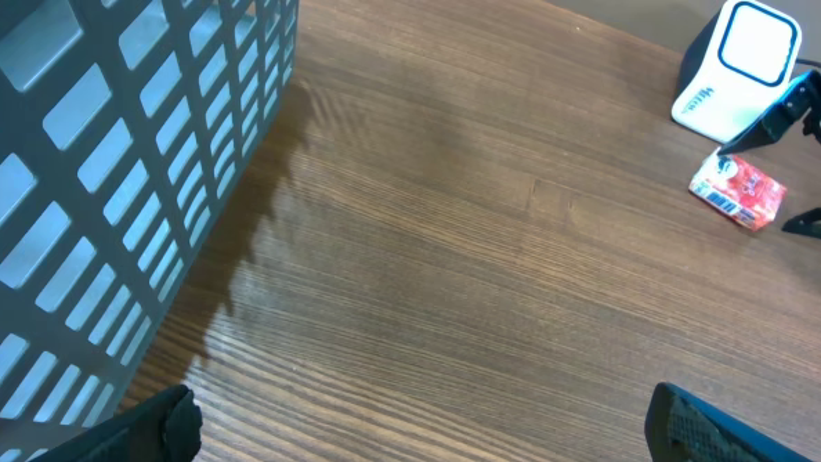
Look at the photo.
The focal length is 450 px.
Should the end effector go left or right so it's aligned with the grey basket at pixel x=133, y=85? left
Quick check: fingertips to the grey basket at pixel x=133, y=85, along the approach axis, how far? 87 mm
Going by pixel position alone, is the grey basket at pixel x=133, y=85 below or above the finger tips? above
